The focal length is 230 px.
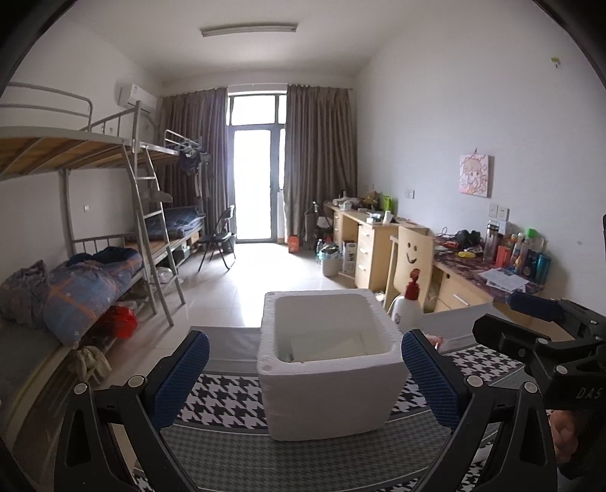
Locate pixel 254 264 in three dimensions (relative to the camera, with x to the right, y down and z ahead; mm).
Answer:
(-650, 7, 2984)

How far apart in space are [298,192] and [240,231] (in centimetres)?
117.5

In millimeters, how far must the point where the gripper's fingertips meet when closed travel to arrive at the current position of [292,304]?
227

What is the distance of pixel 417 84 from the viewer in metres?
1.586

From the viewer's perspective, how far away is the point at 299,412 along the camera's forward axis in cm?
23.1

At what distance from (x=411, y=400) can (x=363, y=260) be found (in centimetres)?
182.0

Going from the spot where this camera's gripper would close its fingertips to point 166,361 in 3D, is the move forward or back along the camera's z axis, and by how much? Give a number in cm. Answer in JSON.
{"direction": "back", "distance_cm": 5.6}

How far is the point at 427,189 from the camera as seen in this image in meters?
1.823

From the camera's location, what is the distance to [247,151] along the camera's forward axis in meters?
3.413

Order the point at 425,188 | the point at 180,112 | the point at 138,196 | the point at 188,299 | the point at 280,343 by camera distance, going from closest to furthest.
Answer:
the point at 280,343 < the point at 138,196 < the point at 425,188 < the point at 188,299 < the point at 180,112

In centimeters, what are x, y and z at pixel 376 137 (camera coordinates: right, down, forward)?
(96.9, -171.2, 271.5)

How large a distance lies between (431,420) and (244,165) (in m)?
3.897

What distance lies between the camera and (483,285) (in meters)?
0.747

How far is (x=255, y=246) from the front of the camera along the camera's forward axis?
369.1 centimetres

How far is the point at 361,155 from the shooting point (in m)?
3.286

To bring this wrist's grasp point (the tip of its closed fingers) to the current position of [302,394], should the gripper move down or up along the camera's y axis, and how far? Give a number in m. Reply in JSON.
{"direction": "down", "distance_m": 0.102}

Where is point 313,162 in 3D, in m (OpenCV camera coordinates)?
(0.141, -1.608, 3.446)

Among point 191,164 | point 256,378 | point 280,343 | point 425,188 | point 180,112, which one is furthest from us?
point 180,112

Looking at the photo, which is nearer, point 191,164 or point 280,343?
point 280,343

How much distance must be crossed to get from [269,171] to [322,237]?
145.3cm

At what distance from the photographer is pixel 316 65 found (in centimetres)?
270.7

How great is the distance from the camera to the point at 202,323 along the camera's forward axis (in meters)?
1.726

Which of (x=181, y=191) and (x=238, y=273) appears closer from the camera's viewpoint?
(x=238, y=273)

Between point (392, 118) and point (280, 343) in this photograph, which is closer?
point (280, 343)

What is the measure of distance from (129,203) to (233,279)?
1970mm

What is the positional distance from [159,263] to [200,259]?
2.817ft

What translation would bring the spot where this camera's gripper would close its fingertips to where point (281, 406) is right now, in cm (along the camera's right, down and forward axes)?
(-2.5, 12.4, 9.4)
